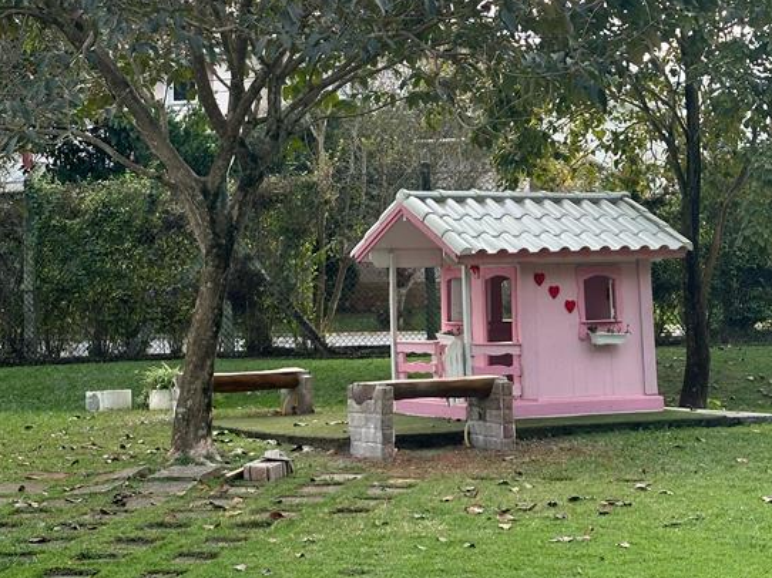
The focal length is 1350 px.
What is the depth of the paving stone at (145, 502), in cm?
1041.4
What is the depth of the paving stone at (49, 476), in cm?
1215.6
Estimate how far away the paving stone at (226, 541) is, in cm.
875.8
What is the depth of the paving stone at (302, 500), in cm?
1033.6
